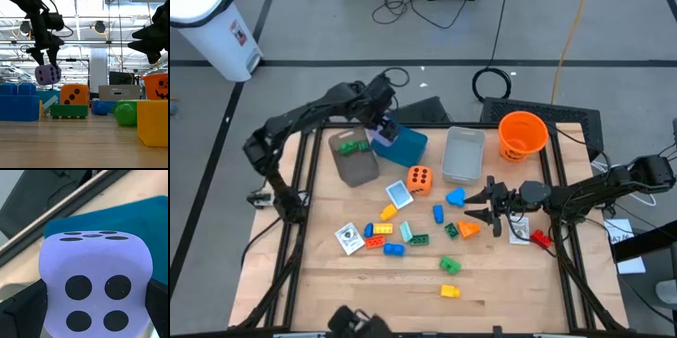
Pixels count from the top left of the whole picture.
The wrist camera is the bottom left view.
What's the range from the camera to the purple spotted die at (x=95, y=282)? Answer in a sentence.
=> From the viewpoint of this photo, the purple spotted die at (x=95, y=282) is 9.0 centimetres away.
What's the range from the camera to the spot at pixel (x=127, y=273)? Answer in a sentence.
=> From the viewpoint of this photo, the spot at pixel (x=127, y=273) is 9.0 centimetres away.
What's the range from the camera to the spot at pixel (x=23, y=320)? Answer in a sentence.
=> From the viewpoint of this photo, the spot at pixel (x=23, y=320) is 6.6 centimetres away.
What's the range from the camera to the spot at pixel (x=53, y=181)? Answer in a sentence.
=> From the viewpoint of this photo, the spot at pixel (x=53, y=181) is 64.2 centimetres away.
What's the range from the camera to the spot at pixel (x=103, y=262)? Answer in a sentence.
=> From the viewpoint of this photo, the spot at pixel (x=103, y=262) is 8.8 centimetres away.
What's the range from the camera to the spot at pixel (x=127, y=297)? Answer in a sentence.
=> From the viewpoint of this photo, the spot at pixel (x=127, y=297) is 9.3 centimetres away.
